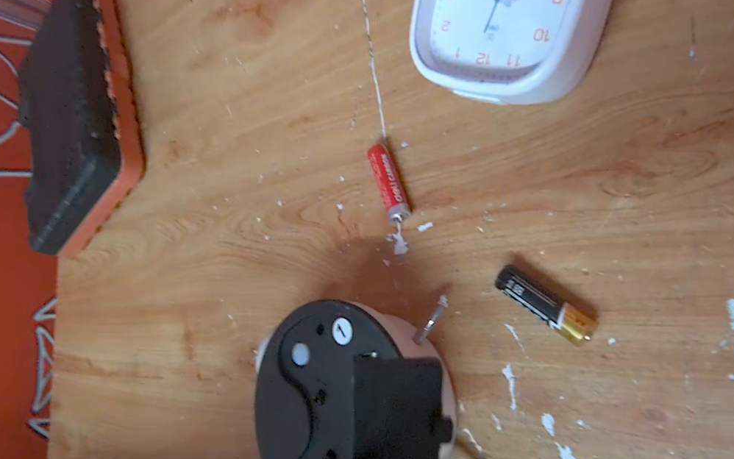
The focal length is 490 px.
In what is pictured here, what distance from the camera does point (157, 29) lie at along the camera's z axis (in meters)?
0.544

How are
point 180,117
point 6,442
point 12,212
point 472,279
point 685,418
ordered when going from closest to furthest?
point 685,418 < point 472,279 < point 180,117 < point 6,442 < point 12,212

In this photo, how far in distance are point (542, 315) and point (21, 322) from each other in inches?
27.95

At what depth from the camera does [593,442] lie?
9.17 inches

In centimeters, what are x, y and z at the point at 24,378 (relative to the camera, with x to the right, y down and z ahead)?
(-47.1, 19.1, 66.2)

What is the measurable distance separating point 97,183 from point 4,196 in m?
0.281

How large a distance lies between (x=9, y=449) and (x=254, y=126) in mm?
563

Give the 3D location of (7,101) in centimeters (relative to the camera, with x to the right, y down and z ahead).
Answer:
(-51.4, -16.9, 69.3)

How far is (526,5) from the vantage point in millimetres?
243

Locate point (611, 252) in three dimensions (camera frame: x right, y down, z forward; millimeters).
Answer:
(115, 10, 237)

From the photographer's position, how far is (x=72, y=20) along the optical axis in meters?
0.553

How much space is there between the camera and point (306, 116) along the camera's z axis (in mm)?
381

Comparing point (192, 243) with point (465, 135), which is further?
point (192, 243)

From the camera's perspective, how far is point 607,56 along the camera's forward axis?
24.8 centimetres

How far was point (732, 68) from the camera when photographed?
216mm

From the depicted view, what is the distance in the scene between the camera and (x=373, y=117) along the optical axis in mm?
338

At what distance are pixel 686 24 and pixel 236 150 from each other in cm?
33.0

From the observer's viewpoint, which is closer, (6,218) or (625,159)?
(625,159)

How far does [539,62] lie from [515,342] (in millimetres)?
131

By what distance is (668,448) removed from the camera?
215 mm

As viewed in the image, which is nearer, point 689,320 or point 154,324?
point 689,320

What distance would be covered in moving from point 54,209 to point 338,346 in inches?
16.71

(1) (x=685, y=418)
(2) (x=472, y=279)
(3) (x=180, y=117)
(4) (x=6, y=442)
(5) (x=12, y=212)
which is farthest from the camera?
(5) (x=12, y=212)
